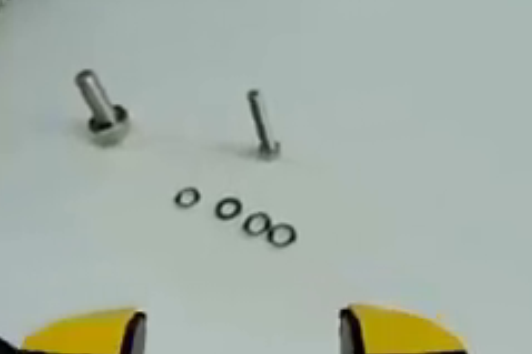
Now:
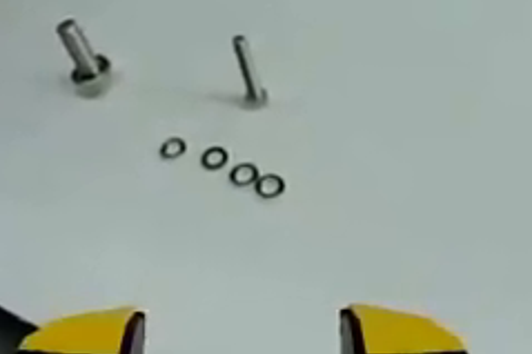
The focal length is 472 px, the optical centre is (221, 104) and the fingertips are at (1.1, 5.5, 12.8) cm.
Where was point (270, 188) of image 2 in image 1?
[282, 237]
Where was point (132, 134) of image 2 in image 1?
[147, 183]
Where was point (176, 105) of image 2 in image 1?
[191, 156]
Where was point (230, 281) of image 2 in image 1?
[239, 325]
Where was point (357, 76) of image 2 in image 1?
[367, 127]
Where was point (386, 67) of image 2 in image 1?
[396, 117]
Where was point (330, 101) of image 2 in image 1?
[341, 151]
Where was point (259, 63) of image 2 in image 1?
[273, 116]
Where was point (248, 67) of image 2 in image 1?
[262, 120]
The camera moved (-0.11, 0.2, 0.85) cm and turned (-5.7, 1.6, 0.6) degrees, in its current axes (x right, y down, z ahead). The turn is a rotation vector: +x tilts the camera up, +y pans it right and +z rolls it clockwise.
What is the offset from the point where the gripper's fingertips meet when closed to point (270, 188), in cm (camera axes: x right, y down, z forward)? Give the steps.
In image 1: (282, 237)
Lens distortion: small
With the camera's turn undone = (282, 237) rotated by (5.7, -1.6, -0.6) degrees = (269, 187)
Disparity in x = 269 - 270 = -1 px, too small to triangulate
Estimated depth ≈ 29.4 cm
Right of the camera = (x - centre x) × depth / focal length = (270 - 221) × 29.4 / 472 = 3.1 cm
Down from the camera = (y - centre y) × depth / focal length = (188 - 104) × 29.4 / 472 = 5.2 cm
Offset = (right, down, depth) - fingertips = (3.1, 5.2, 29.4) - (1.1, 5.5, 12.8) = (2.0, -0.3, 16.6) cm
Would the fingertips close on that exact spot? no
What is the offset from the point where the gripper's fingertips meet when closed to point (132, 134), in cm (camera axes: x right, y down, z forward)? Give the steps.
In image 1: (147, 183)
Lens distortion: small
With the camera's turn undone = (147, 183) rotated by (5.7, -1.6, -0.6) degrees = (135, 136)
Disparity in x = 135 - 132 = 3 px, too small to triangulate
Estimated depth ≈ 35.6 cm
Right of the camera ≈ -6.9 cm
Down from the camera ≈ 2.3 cm
Offset = (right, down, depth) - fingertips = (-6.9, 2.3, 35.6) - (1.1, 5.5, 12.8) = (-8.0, -3.2, 22.8) cm
Would the fingertips close on that exact spot? no
